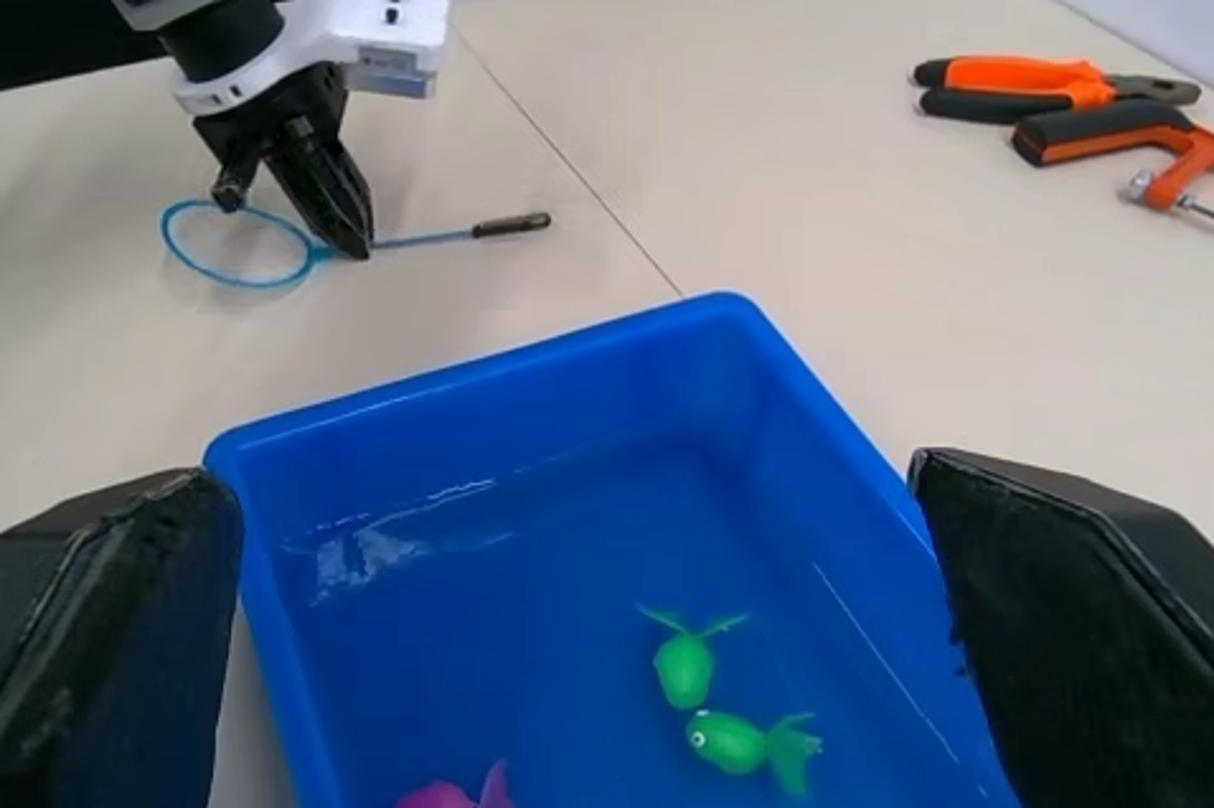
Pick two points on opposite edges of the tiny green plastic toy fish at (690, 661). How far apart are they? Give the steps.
Physical size ≈ 2.3 cm
Opposite edges: (687, 710), (692, 634)
Size in the image = √((692 − 687)² + (710 − 634)²) = 76 px
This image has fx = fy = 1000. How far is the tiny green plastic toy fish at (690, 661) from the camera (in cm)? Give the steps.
Distance = focal length × physical size / size in the image = 1000 × 2.3 / 76 = 30.3 cm
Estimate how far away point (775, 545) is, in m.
0.336
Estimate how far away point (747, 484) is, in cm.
34.8
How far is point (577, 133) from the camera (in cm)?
53.4
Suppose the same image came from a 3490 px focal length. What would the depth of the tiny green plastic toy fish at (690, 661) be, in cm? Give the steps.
Distance = focal length × physical size / size in the image = 3490 × 2.3 / 76 = 105.6 cm
